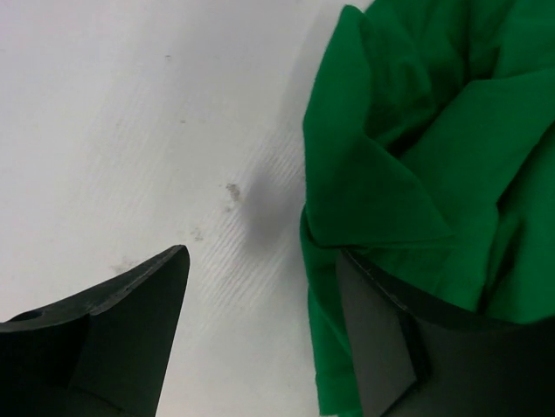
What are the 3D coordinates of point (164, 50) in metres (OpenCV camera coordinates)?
(-0.068, -0.095, 0.205)

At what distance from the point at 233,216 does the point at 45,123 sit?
0.139 metres

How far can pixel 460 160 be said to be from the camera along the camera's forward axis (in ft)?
0.493

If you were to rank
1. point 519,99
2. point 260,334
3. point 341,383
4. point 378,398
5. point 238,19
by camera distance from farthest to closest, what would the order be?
point 260,334
point 238,19
point 341,383
point 519,99
point 378,398

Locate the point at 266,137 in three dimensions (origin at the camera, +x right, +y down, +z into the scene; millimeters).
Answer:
(-7, -42, 204)

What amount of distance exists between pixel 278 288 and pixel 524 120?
15.3 centimetres

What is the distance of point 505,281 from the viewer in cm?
15.9

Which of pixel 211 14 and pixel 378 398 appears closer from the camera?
pixel 378 398

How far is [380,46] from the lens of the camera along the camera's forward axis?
17.2 centimetres

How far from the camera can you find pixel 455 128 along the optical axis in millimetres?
150

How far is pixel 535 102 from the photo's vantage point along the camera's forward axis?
0.142m

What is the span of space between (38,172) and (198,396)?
186 millimetres

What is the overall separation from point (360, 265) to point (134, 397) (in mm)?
79

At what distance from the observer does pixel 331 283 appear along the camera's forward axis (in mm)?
166

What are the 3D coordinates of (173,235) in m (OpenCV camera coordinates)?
(-0.067, 0.017, 0.218)

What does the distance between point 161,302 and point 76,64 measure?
0.588ft

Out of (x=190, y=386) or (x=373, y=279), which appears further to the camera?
(x=190, y=386)

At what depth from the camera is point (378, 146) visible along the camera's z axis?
148 mm

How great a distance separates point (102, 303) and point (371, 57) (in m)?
0.156

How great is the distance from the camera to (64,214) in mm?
226

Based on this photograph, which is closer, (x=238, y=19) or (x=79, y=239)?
(x=238, y=19)

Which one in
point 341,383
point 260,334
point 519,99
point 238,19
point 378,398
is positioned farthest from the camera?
point 260,334

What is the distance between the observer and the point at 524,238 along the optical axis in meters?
0.153
